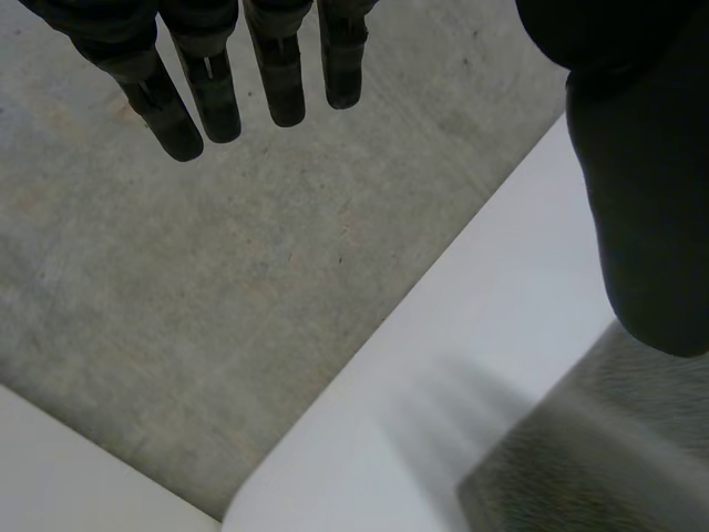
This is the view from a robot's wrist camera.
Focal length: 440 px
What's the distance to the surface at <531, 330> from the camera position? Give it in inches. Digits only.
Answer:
14.5
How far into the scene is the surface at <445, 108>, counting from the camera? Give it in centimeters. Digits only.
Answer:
57.8
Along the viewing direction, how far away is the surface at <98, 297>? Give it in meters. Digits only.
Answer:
0.502
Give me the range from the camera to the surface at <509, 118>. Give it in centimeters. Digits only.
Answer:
60.2
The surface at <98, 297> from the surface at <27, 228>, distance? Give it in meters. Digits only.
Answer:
0.103
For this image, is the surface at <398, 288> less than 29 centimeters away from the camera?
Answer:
No.
